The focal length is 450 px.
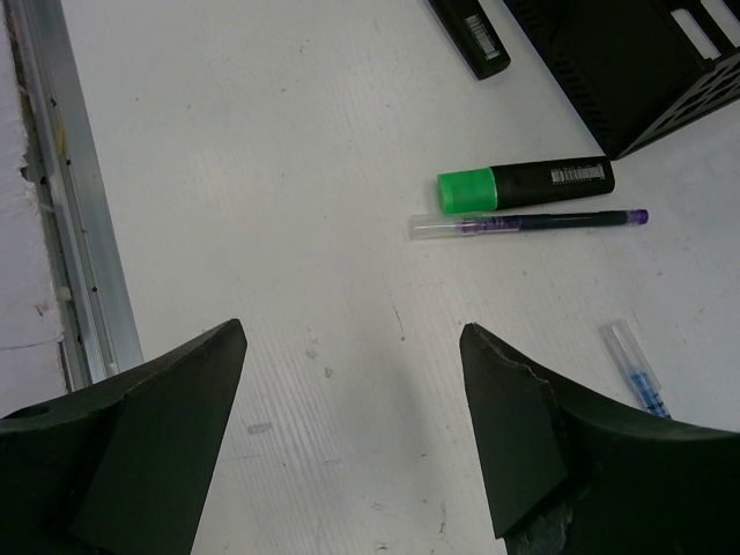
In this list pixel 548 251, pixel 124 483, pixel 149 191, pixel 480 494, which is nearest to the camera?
pixel 124 483

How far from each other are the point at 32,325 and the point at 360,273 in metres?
0.207

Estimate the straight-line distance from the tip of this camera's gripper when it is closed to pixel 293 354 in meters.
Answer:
0.130

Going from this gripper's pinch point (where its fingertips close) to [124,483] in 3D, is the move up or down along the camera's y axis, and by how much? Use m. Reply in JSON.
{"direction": "down", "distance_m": 0.018}

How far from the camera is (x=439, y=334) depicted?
269mm

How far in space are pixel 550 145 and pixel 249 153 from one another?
19.6 cm

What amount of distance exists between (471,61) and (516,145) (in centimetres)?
6.3

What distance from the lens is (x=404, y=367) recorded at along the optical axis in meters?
0.266

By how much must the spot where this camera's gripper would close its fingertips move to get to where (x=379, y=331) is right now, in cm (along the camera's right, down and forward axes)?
(1.2, 1.1, 12.1)

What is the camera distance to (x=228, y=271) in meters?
0.283

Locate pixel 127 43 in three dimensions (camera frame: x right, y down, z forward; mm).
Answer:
(-173, -172, 320)

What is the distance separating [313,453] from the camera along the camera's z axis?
0.851 ft

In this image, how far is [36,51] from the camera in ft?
1.075

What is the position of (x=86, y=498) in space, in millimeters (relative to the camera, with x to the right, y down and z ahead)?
(-43, 33, 68)

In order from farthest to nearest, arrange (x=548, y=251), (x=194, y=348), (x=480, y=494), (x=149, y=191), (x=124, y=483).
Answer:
(x=149, y=191) > (x=548, y=251) > (x=480, y=494) > (x=194, y=348) > (x=124, y=483)

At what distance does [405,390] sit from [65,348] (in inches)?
8.28

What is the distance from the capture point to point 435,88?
11.81 inches

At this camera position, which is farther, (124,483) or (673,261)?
(673,261)

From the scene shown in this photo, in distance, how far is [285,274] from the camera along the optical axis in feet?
0.921

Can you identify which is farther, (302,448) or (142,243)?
(142,243)

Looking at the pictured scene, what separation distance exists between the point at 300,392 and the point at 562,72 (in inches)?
10.18

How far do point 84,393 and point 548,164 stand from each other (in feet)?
0.866

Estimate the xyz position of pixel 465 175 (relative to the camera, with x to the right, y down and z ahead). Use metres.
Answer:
(0.057, -0.066, 0.273)

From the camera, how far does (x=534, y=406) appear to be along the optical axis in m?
0.085

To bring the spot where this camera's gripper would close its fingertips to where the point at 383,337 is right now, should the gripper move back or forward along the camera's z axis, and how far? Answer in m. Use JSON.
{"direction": "forward", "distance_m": 0.121}

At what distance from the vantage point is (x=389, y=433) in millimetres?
259

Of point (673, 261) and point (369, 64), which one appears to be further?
point (369, 64)
